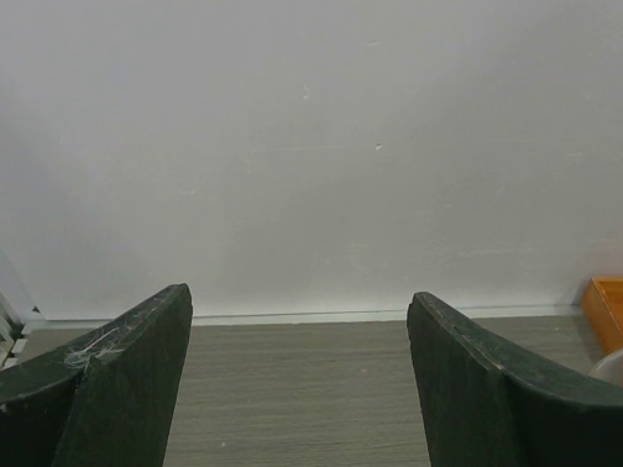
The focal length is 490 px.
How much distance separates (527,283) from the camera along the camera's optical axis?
23.59 inches

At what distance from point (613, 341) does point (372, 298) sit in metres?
0.273

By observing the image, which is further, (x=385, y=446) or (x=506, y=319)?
(x=506, y=319)

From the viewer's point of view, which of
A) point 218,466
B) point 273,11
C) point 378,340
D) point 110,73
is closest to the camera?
point 273,11

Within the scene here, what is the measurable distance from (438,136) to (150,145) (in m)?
0.278

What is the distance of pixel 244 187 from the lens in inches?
19.79

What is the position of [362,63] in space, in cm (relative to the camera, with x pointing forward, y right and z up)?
(42.1, 4.4, 14.7)

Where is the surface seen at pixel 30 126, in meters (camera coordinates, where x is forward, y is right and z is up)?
(0.453, -0.266, 0.101)

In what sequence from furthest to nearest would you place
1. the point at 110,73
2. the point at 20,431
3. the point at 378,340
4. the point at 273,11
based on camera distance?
the point at 378,340, the point at 110,73, the point at 273,11, the point at 20,431

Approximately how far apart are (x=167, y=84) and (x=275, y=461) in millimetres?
373

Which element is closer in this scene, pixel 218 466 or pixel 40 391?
pixel 40 391

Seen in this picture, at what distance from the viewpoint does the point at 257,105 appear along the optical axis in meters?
0.444

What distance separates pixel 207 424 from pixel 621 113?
0.512 metres

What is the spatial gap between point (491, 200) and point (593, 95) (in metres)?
0.135

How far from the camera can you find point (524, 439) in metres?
0.072

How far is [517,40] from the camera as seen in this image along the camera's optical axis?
40.8 cm

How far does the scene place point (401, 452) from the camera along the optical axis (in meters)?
0.477

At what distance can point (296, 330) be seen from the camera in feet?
1.954

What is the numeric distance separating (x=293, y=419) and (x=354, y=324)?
0.473 ft

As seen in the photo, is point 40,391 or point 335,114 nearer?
point 40,391

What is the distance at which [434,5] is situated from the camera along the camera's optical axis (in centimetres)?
39.0

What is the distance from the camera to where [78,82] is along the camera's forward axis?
42.7cm

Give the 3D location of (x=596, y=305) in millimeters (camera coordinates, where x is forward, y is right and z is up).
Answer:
(570, 337, -86)
